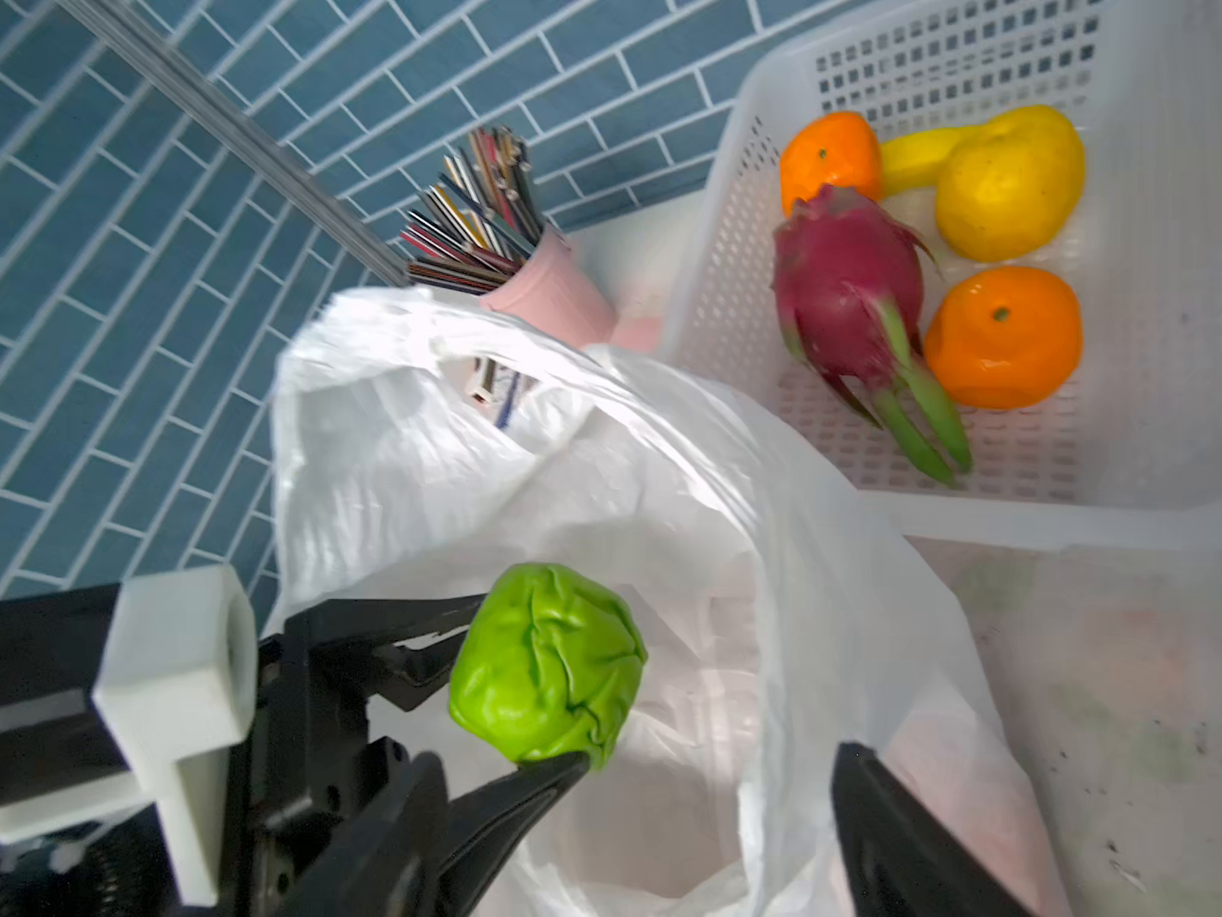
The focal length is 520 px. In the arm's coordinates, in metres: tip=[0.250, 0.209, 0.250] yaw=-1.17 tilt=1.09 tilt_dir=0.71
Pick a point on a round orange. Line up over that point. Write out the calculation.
Round orange: at (1004, 338)
Going straight down, the gripper lands at: (859, 797)
Offset right in the picture ≈ 0.127 m
Offset up in the picture ≈ 0.197 m
Picture right, in the arm's axes = (cos(yaw), sin(yaw)) = (cos(-1.17), sin(-1.17)) = (0.390, -0.921)
Picture up, in the arm's axes = (-sin(yaw), cos(yaw)) = (0.921, 0.390)
Move = offset right × picture right + offset up × picture up = 0.127 × (0.390, -0.921) + 0.197 × (0.921, 0.390) = (0.231, -0.040) m
Goal = tip + move = (0.250, 0.209) + (0.231, -0.040) = (0.481, 0.169) m
Length of the move = √(0.231² + (-0.040)²) = 0.234 m
Already lined up (within 0.02 m)? 0.234 ≥ 0.02, so no
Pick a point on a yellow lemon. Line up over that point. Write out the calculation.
Yellow lemon: at (1010, 186)
Going straight down, the gripper lands at: (859, 797)
Offset right in the picture ≈ 0.155 m
Offset up in the picture ≈ 0.279 m
Picture right, in the arm's axes = (cos(yaw), sin(yaw)) = (cos(-1.17), sin(-1.17)) = (0.390, -0.921)
Picture up, in the arm's axes = (-sin(yaw), cos(yaw)) = (0.921, 0.390)
Move = offset right × picture right + offset up × picture up = 0.155 × (0.390, -0.921) + 0.279 × (0.921, 0.390) = (0.317, -0.034) m
Goal = tip + move = (0.250, 0.209) + (0.317, -0.034) = (0.567, 0.175) m
Length of the move = √(0.317² + (-0.034)²) = 0.319 m
Already lined up (within 0.02 m)? 0.319 ≥ 0.02, so no
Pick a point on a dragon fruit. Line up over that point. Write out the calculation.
Dragon fruit: at (846, 265)
Going straight down, the gripper lands at: (859, 797)
Offset right in the picture ≈ 0.064 m (measured parallel to the ground, though from here the point appears left of the landing spot)
Offset up in the picture ≈ 0.249 m
Picture right, in the arm's axes = (cos(yaw), sin(yaw)) = (cos(-1.17), sin(-1.17)) = (0.390, -0.921)
Picture up, in the arm's axes = (-sin(yaw), cos(yaw)) = (0.921, 0.390)
Move = offset right × picture right + offset up × picture up = 0.064 × (0.390, -0.921) + 0.249 × (0.921, 0.390) = (0.254, 0.038) m
Goal = tip + move = (0.250, 0.209) + (0.254, 0.038) = (0.504, 0.247) m
Length of the move = √(0.254² + 0.038²) = 0.257 m
Already lined up (within 0.02 m)? 0.257 ≥ 0.02, so no
